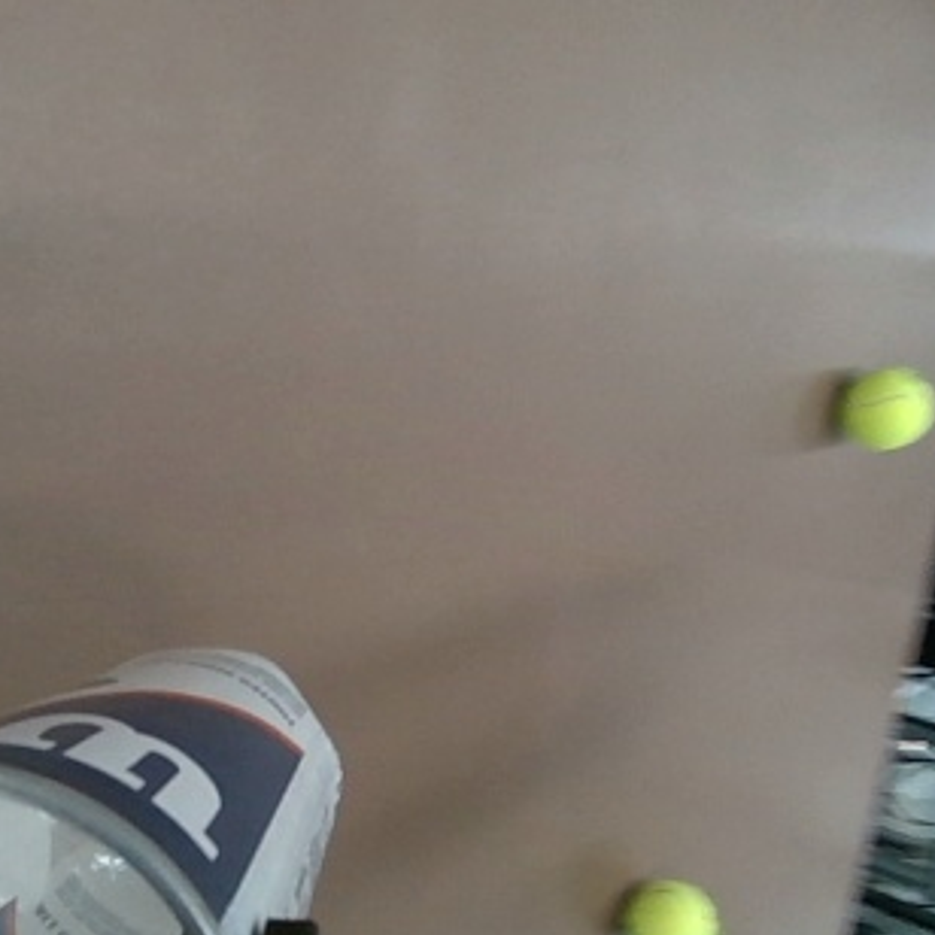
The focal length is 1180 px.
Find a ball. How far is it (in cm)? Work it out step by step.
Location: (890, 408)
Endpoints: (887, 368), (887, 450)
Apparent size = 450 - 368 = 82 px
Physical size ≈ 6.6 cm
Distance from the camera = focal length · physical size / apparent size = 1180 · 6.6 / 82 = 95.0 cm
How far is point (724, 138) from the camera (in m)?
0.732
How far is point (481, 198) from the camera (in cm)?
57.3
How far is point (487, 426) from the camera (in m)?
0.622
